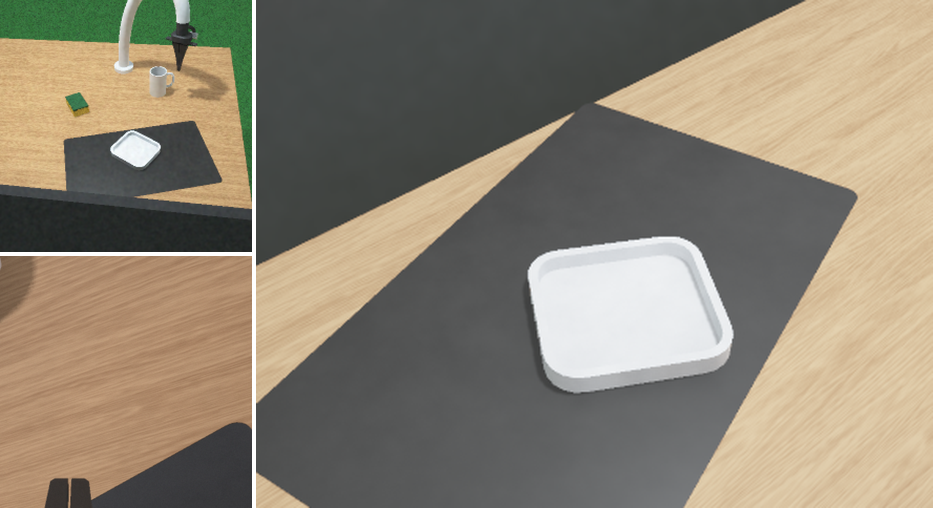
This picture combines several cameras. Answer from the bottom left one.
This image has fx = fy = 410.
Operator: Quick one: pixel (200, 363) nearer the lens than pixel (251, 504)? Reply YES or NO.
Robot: YES
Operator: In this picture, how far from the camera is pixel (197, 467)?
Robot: Approximately 33.5 cm
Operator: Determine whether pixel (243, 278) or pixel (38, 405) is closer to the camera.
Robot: Pixel (243, 278)
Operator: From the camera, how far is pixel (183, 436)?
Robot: Approximately 31.5 cm
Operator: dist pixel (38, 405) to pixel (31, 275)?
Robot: Approximately 9.7 cm
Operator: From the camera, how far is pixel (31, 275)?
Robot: Approximately 22.8 cm
